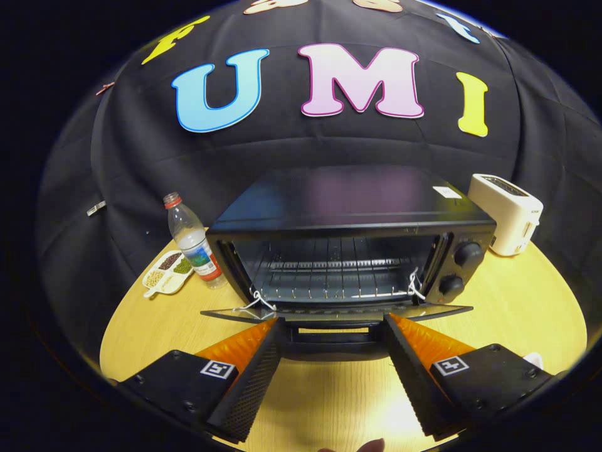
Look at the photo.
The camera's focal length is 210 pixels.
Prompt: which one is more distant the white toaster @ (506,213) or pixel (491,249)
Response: pixel (491,249)

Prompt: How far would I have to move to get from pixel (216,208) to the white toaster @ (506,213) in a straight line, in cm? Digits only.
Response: 85.4

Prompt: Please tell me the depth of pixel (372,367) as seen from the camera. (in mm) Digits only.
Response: 197

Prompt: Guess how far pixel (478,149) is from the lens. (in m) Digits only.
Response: 0.482

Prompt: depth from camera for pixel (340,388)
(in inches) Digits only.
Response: 7.0

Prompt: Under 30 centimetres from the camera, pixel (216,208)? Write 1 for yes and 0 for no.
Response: 0

